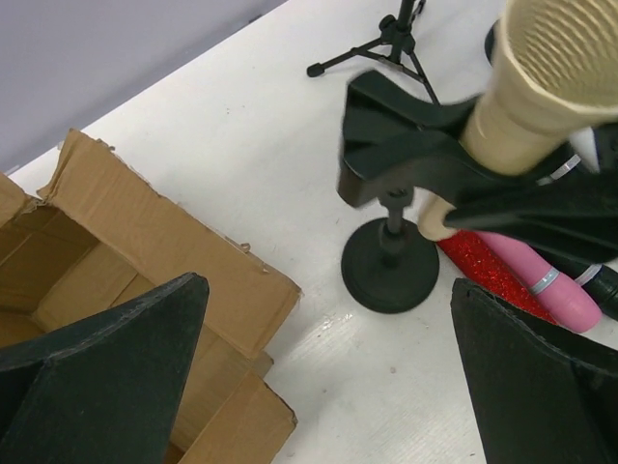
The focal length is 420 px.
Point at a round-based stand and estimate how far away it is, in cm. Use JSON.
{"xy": [389, 275], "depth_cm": 45.9}
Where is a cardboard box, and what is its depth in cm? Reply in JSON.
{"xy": [78, 271], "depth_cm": 46.5}
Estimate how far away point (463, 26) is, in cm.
57.2
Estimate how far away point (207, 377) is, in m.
0.443
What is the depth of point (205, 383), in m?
0.441
